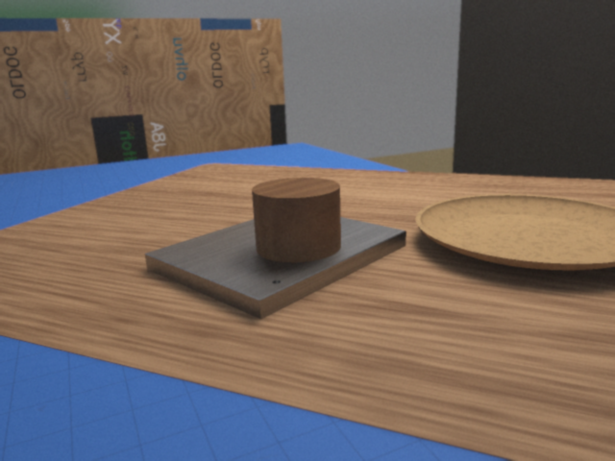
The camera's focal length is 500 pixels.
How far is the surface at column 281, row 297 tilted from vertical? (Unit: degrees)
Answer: 0
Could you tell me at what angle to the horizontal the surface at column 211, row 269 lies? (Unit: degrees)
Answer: 0
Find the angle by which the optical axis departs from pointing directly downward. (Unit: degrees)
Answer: 72
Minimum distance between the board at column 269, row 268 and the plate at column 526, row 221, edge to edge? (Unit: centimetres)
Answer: 0.8
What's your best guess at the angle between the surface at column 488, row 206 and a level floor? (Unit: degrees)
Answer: 28
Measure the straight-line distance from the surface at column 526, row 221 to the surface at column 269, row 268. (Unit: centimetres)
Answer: 18.4
